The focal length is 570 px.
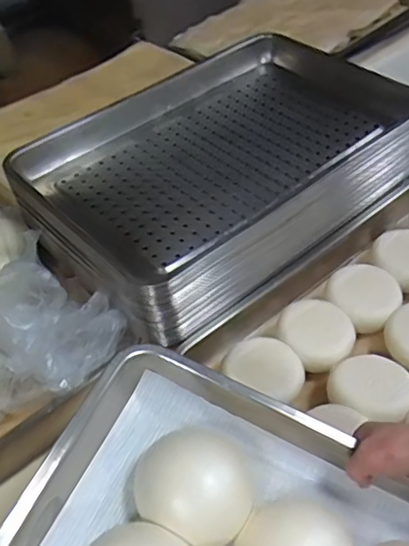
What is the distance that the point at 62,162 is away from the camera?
945 millimetres

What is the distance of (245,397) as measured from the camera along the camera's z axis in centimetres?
54.3

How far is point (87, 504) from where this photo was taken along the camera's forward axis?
1.637ft

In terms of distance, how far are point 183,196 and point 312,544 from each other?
559mm

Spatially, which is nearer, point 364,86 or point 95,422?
point 95,422

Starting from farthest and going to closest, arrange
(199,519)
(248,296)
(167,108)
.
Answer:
1. (167,108)
2. (248,296)
3. (199,519)

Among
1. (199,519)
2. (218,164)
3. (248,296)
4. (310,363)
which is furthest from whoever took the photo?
(218,164)

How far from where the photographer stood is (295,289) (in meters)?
0.87

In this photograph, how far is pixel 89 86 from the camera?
4.297 feet

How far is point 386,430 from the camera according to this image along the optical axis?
50.2 centimetres

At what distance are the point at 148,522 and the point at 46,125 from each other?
3.038 feet

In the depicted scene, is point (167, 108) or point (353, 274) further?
point (167, 108)

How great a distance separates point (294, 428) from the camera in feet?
1.75

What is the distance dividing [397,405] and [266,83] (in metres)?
0.68

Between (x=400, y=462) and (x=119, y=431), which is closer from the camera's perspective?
(x=400, y=462)

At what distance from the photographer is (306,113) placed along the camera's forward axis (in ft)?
3.33

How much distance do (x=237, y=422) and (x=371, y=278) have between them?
0.34 metres

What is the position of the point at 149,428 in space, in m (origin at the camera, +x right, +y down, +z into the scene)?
(-0.054, 0.151, 0.552)

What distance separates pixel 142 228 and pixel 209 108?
13.19 inches

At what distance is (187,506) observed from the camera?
47.4 centimetres

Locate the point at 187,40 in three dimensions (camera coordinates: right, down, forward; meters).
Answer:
(-0.040, -0.549, 1.372)

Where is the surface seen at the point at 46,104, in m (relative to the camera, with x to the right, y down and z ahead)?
(-0.341, -0.361, 1.256)

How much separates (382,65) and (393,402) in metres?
0.89
